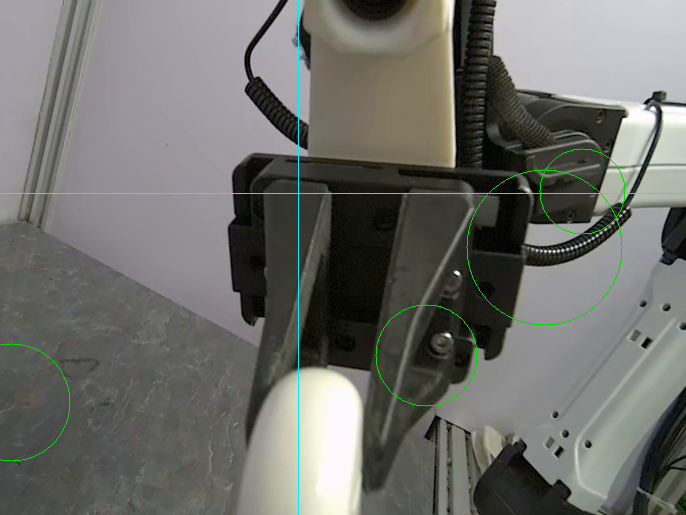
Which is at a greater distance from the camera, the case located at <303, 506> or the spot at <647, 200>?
spot at <647, 200>
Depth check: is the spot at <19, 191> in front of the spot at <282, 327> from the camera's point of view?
no
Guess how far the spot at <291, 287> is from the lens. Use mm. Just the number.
134
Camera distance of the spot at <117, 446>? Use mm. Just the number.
461
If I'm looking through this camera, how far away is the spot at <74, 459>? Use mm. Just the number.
425
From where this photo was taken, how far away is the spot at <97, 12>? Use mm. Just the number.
773
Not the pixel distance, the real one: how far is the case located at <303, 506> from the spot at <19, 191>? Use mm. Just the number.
901
